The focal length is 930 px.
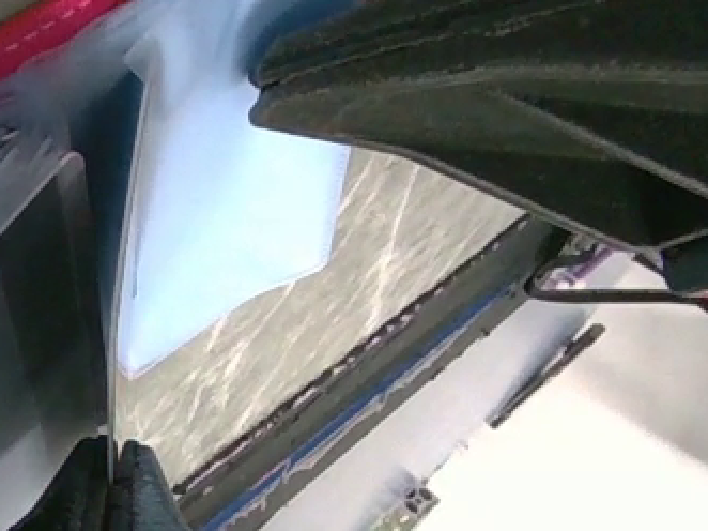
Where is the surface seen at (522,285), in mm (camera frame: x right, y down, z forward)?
(87, 12, 527)

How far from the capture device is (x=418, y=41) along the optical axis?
5.73 inches

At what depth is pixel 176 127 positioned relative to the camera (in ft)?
0.496

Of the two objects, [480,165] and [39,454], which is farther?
[480,165]

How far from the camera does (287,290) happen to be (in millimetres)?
260

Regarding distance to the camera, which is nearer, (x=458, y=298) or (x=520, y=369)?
(x=458, y=298)

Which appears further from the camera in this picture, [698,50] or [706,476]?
[706,476]

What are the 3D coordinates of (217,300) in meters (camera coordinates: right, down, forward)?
(-0.030, 0.008, 0.203)

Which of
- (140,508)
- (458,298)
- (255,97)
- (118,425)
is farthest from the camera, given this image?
(458,298)

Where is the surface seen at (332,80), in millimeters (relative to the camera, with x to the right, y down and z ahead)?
(-4, -28, 149)

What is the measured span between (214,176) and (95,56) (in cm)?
4.6

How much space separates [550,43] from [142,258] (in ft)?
0.252

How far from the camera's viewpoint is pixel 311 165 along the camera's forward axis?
0.637 feet

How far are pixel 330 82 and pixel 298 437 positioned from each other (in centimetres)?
25.6

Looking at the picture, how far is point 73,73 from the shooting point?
126 millimetres

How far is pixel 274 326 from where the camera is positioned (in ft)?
0.895

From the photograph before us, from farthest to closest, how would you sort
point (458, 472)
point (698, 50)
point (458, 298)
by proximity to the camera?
point (458, 472)
point (458, 298)
point (698, 50)

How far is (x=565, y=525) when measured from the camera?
1089 millimetres

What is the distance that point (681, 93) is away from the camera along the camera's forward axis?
0.154 m

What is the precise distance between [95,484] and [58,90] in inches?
2.13

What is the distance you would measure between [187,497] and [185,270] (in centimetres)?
16.2

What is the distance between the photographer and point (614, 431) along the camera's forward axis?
3.700ft

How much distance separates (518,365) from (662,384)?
0.287 meters
